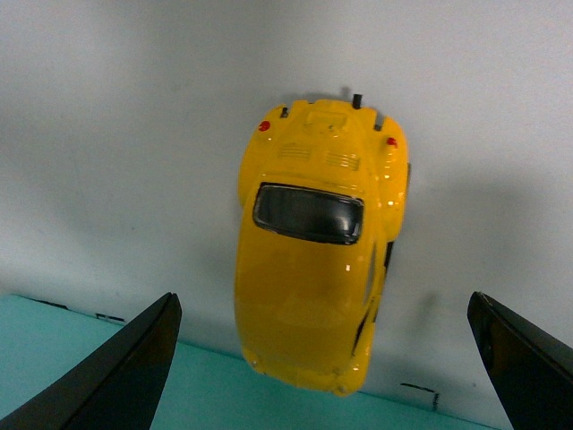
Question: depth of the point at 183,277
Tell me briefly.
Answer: Around 15.7 cm.

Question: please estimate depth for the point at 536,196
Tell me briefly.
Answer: Roughly 9.6 cm from the viewpoint.

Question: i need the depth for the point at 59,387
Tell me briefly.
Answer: Depth: 6.4 cm.

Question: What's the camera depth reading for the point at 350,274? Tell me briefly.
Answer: Roughly 7.8 cm.

